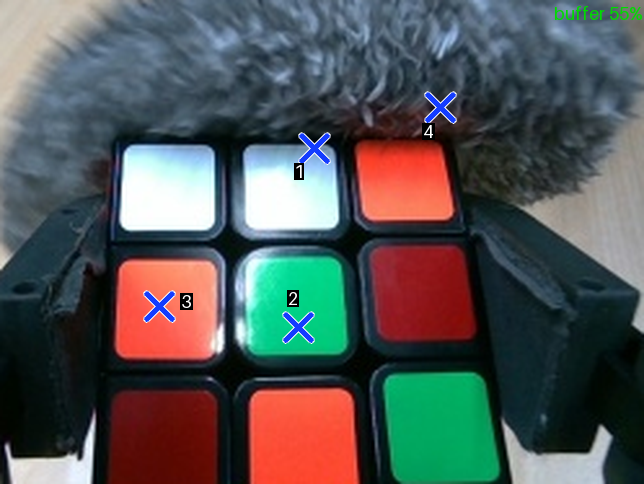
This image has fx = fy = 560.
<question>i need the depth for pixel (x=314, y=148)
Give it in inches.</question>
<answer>It's roughly 3.9 inches from the lens.</answer>
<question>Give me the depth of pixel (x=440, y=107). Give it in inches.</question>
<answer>Looks like 4.3 inches.</answer>
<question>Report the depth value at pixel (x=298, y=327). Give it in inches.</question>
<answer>Estimated at 3.4 inches.</answer>
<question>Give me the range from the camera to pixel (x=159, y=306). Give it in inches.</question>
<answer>Close to 3.3 inches.</answer>
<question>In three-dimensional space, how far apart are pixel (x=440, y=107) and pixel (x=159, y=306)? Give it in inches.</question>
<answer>Somewhere around 2.5 inches.</answer>
